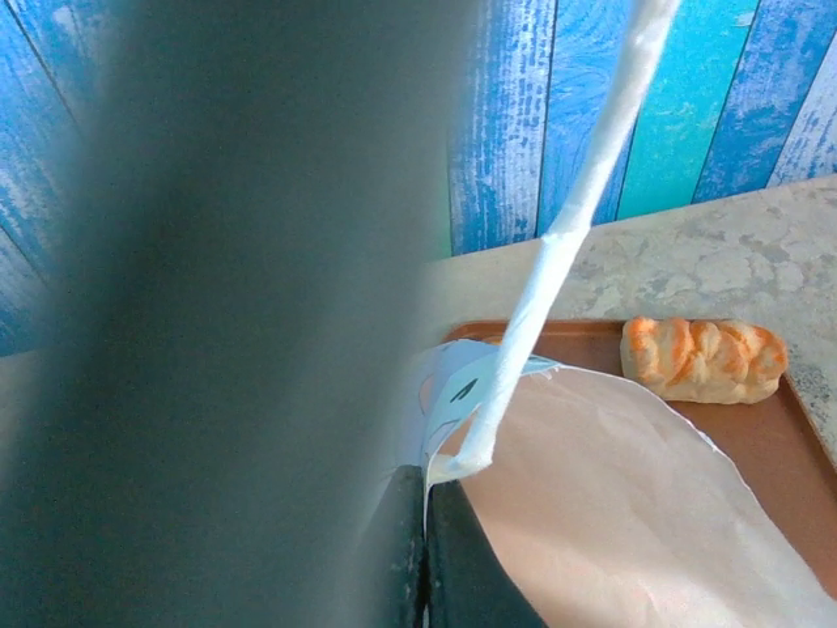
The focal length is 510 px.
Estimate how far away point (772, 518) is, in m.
0.326
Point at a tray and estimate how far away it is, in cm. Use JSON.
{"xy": [772, 445], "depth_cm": 35.9}
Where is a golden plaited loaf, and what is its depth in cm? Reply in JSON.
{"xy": [704, 359], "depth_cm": 36.6}
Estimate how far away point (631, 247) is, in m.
0.519
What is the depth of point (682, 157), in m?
0.533
